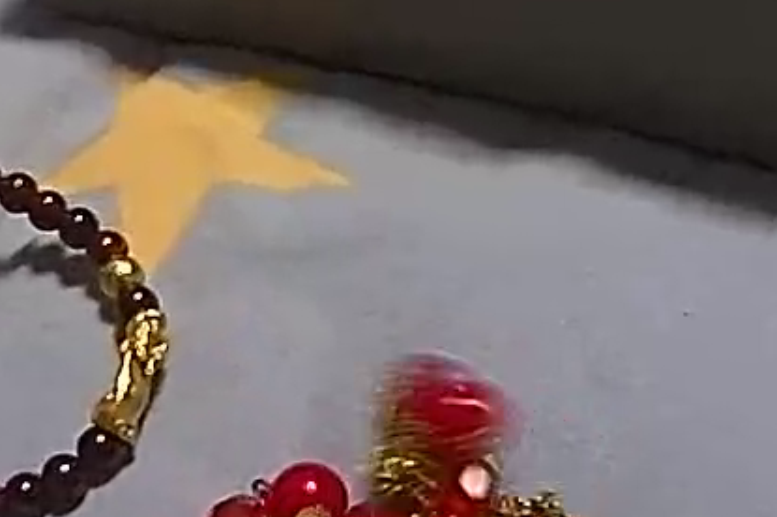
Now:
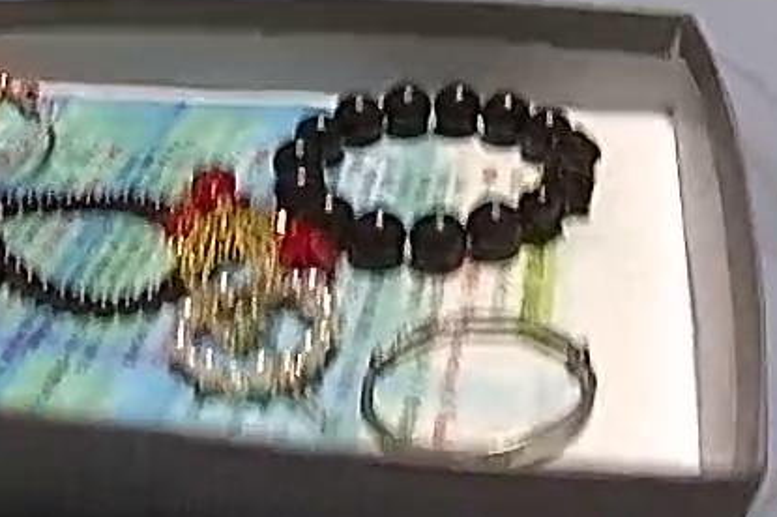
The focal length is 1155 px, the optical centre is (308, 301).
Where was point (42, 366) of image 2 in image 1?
out of view
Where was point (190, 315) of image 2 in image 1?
out of view
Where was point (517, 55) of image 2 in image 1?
out of view
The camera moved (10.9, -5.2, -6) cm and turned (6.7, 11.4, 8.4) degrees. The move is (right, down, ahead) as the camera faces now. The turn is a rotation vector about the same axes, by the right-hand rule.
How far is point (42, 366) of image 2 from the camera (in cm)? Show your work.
Match in image 1: out of view, so can't triangulate
Depth ≈ 26.3 cm
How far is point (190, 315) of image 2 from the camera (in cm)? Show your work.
Match in image 1: out of view, so can't triangulate
Depth ≈ 26.9 cm
